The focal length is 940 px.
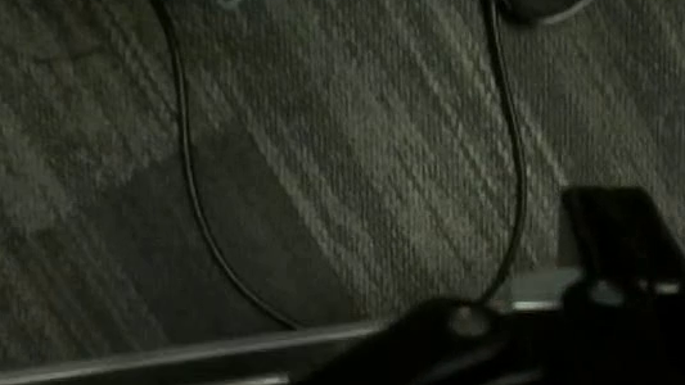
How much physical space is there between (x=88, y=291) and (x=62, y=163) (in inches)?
4.94

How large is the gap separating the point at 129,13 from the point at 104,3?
0.02m

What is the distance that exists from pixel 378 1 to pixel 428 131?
134 mm

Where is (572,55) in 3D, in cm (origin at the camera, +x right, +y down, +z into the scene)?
(22.8, -13.6, 91.1)

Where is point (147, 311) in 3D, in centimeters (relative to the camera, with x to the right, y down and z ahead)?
(-18.7, 11.6, 94.9)

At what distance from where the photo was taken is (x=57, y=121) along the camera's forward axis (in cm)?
93.8

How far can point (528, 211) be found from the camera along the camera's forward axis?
926 millimetres

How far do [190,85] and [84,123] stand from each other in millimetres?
106

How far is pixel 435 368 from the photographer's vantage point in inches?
4.49

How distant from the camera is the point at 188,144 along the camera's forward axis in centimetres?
93.5

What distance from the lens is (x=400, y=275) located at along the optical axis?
93.9cm

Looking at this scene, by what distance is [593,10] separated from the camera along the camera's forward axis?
2.977ft

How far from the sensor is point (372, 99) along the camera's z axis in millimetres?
926

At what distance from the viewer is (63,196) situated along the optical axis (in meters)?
0.94

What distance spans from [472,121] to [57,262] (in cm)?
42.2

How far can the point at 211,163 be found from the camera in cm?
93.6

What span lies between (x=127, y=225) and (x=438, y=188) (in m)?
0.30

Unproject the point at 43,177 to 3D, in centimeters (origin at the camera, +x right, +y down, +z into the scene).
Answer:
(-27.9, -1.3, 94.2)
